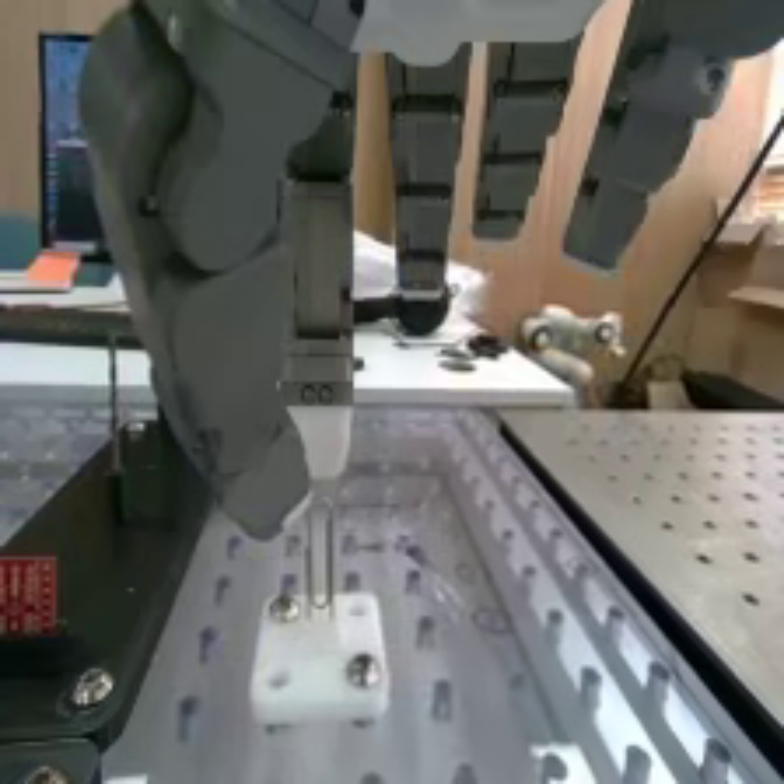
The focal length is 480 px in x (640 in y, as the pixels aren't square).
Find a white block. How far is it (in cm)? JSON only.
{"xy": [299, 666], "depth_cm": 14.2}
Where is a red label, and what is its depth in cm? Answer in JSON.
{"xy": [29, 586], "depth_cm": 13.8}
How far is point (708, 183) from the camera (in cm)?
289.4
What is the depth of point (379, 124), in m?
2.515
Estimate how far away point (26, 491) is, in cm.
23.6
